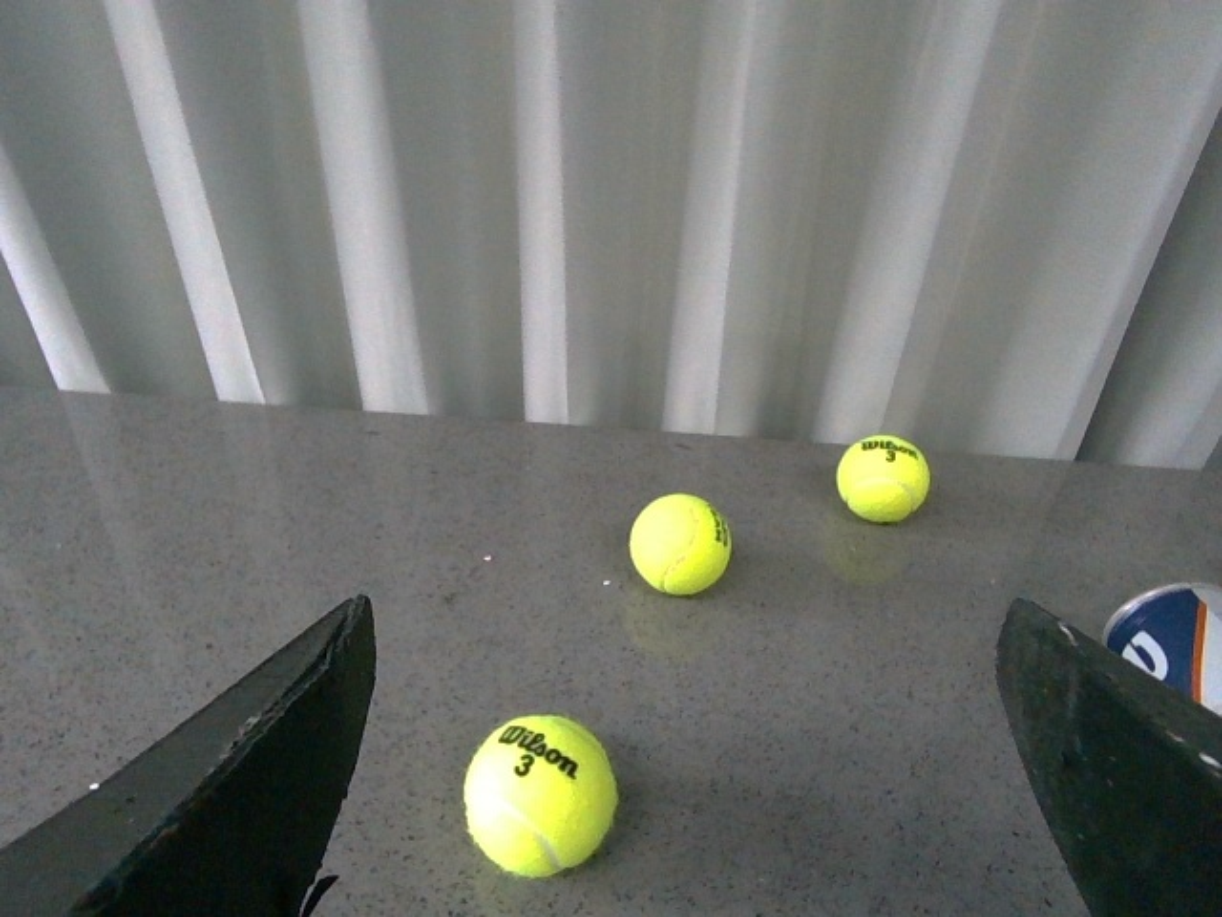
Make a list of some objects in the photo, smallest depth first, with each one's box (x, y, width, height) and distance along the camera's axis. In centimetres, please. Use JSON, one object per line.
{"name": "yellow tennis ball", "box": [464, 714, 155, 163], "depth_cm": 32.0}
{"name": "yellow tennis ball", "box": [630, 493, 101, 103], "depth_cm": 49.0}
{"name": "yellow tennis ball", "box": [836, 434, 94, 89], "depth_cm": 57.7}
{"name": "gray curtain", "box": [0, 0, 1222, 468], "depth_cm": 61.9}

